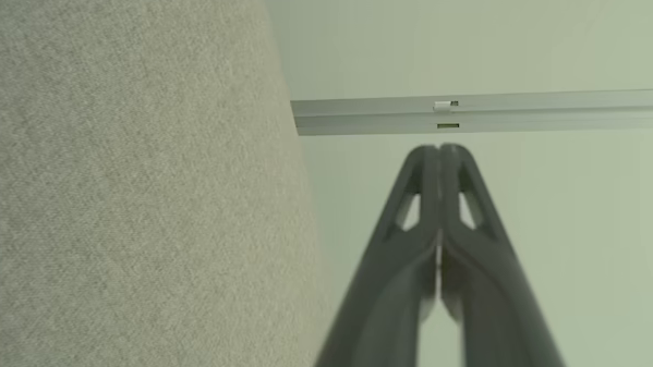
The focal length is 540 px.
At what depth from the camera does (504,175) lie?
0.826 m

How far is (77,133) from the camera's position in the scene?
211mm

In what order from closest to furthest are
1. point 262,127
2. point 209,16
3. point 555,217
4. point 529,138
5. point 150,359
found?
point 150,359 < point 209,16 < point 262,127 < point 529,138 < point 555,217

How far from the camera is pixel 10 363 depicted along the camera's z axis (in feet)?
0.623

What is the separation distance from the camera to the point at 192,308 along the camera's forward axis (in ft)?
0.948

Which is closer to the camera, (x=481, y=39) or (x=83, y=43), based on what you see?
(x=83, y=43)

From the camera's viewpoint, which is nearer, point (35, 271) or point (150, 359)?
point (35, 271)

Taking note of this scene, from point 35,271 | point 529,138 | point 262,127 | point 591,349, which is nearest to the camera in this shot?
point 35,271

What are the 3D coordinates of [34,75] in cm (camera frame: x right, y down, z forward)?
(-9.7, -3.7, 19.2)

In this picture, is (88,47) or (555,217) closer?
(88,47)

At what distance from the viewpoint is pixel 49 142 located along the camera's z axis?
199 millimetres

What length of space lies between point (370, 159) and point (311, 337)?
0.432 m

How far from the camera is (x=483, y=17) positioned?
673mm

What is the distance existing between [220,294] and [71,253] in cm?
11.7

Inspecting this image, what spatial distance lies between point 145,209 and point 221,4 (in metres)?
0.137

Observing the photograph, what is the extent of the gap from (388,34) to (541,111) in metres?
0.249

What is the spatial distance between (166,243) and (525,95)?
1.983 ft

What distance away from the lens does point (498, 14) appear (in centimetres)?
66.4

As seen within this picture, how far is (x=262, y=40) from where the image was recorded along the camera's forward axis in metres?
0.387

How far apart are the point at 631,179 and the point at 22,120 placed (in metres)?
0.817

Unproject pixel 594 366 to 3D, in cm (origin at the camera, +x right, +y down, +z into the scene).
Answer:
(56.3, 39.0, 107.6)

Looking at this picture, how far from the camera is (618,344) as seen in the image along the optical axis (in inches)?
40.03

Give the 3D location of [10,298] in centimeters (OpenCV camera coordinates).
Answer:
(-9.9, 3.6, 18.8)
